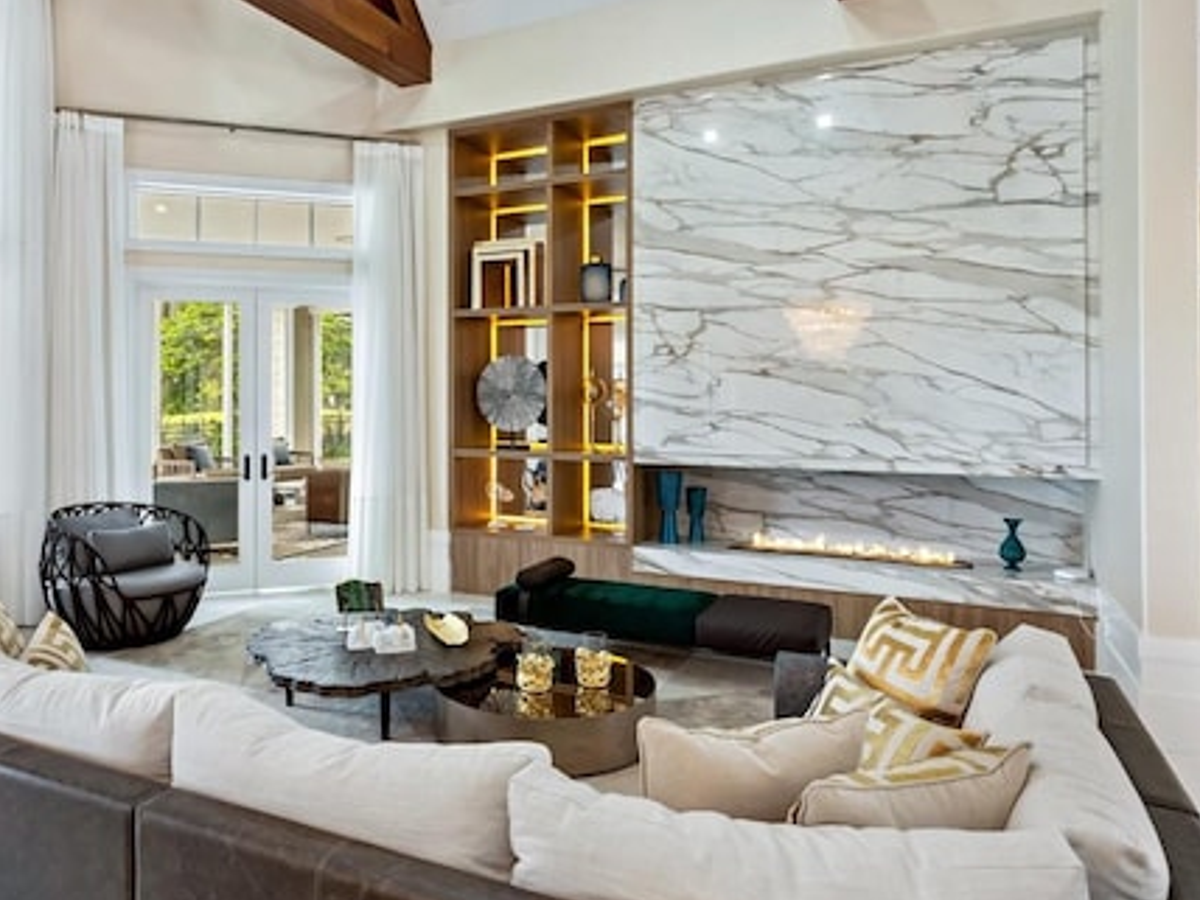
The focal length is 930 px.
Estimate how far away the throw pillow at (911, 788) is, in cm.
144.1
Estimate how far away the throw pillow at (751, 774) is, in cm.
160.8
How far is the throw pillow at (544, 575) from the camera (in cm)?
480.5
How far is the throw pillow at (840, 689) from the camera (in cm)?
235.2
